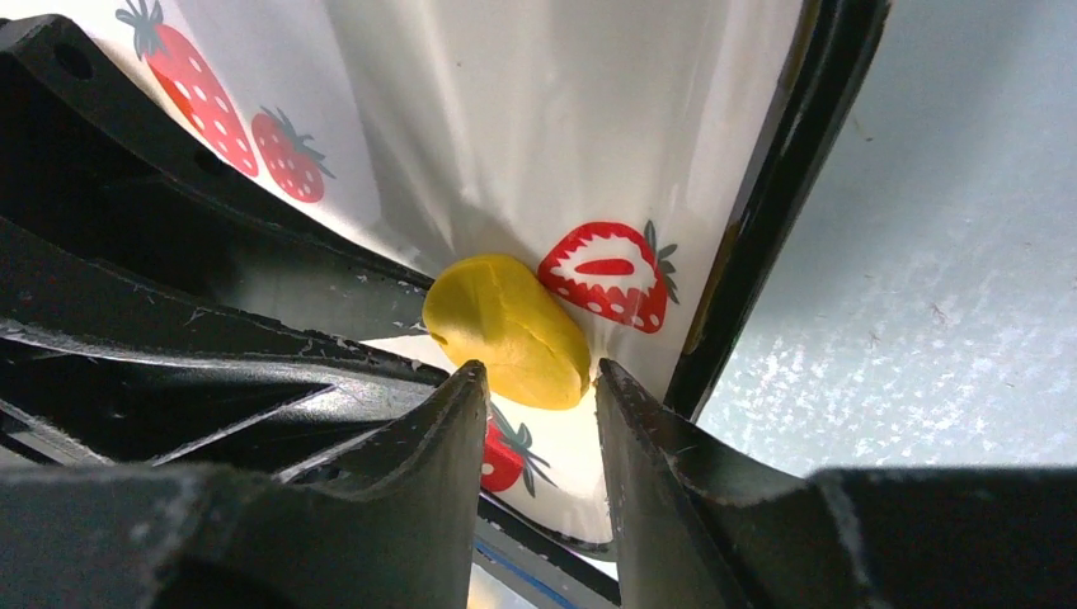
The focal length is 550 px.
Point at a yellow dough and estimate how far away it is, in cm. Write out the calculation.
Position in the image: (495, 320)
Endpoints: (450, 268), (569, 408)
Span in the image = sqrt((569 - 450)^2 + (408 - 268)^2) = 184 px
Actual span ≈ 5.2 cm
Distance = focal length * actual span / span in the image = 550 * 5.2 / 184 = 15.5 cm
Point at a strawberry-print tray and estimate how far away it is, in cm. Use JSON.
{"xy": [528, 130], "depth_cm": 11.3}
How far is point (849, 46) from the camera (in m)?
0.064
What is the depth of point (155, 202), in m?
0.129
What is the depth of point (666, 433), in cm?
9.2
